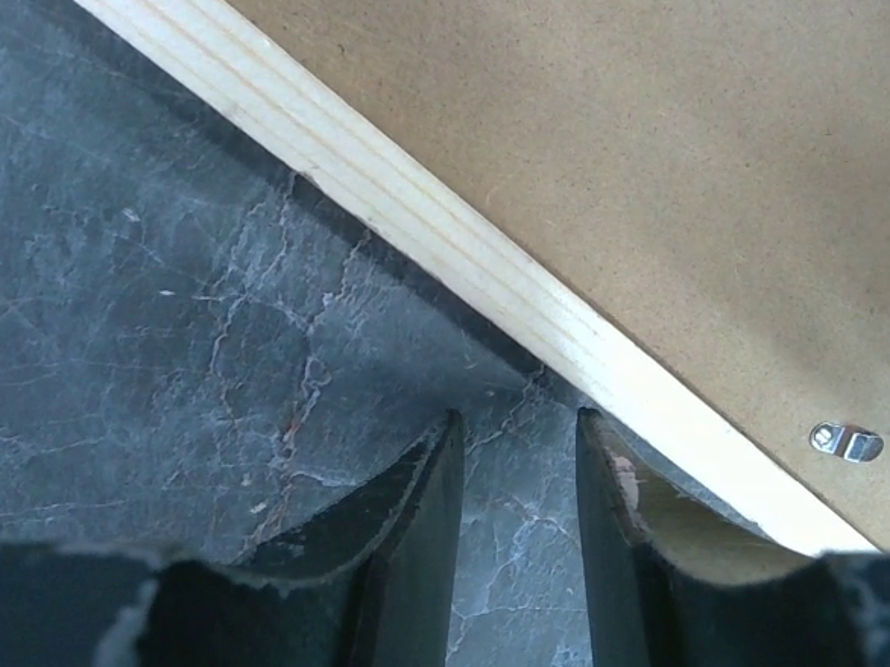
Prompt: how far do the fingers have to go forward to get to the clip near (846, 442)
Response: Roughly 0.7 cm

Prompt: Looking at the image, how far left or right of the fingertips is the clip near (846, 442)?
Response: 8.6 cm to the right

